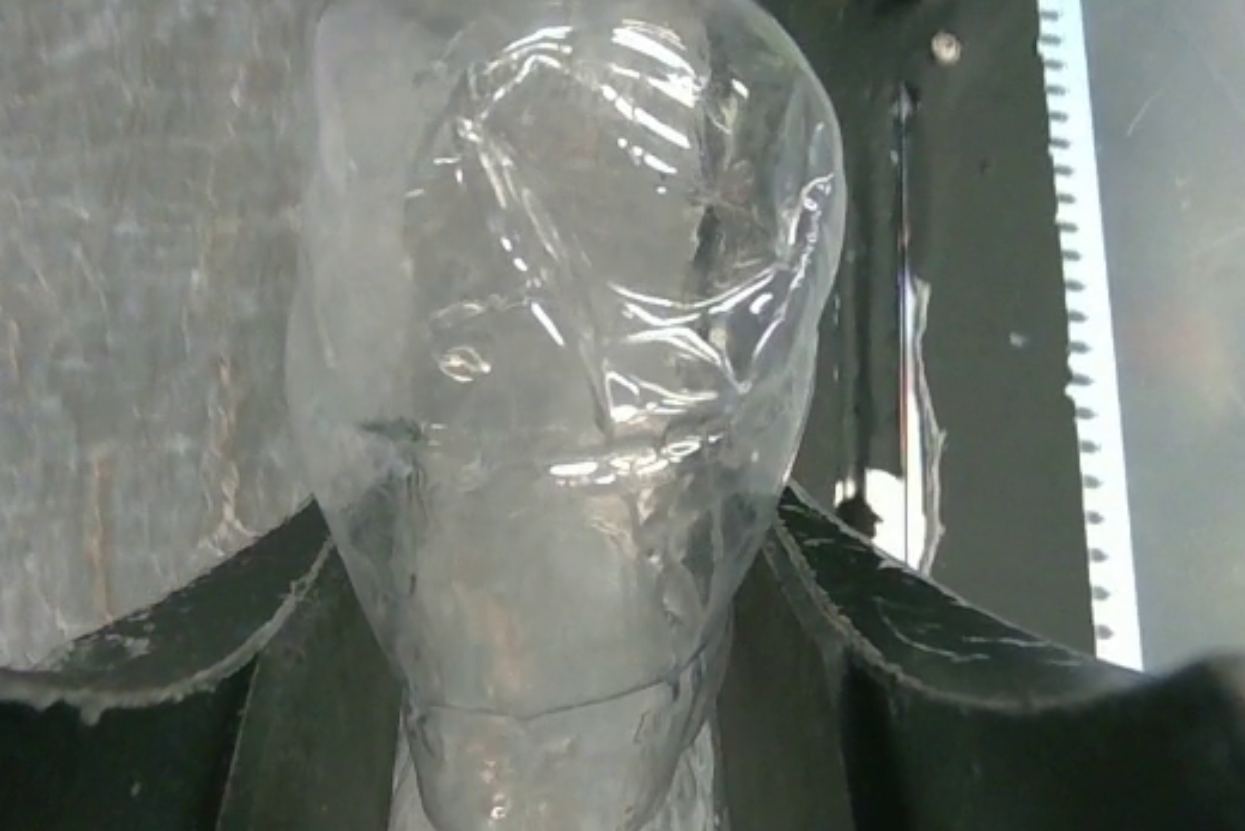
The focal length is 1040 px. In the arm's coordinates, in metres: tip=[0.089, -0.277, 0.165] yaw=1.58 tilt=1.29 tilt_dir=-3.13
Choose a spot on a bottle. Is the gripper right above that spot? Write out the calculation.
Bottle: at (573, 197)
Going straight down, the gripper lands at: (565, 450)
Offset right in the picture ≈ 0.001 m
Offset up in the picture ≈ -0.004 m
Picture right, in the arm's axes = (cos(yaw), sin(yaw)) = (cos(1.58), sin(1.58)) = (-0.009, 1.000)
Picture up, in the arm's axes = (-sin(yaw), cos(yaw)) = (-1.000, -0.009)
Move = offset right × picture right + offset up × picture up = 0.001 × (-0.009, 1.000) + (-0.004) × (-1.000, -0.009) = (0.004, 0.001) m
Target = tip + move = (0.089, -0.277) + (0.004, 0.001) = (0.093, -0.276) m
Distance to move = √(0.004² + 0.001²) = 0.004 m
Lined up (within 0.02 m)? 0.004 < 0.02, so yes
